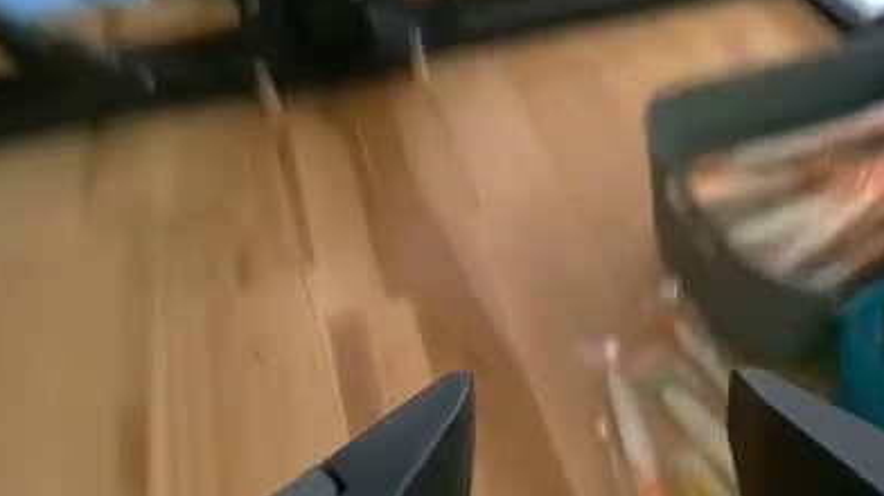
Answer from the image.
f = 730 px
What's the distance from the claw tips to the grey bin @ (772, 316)? I need it in centimetres.
Answer: 22.5
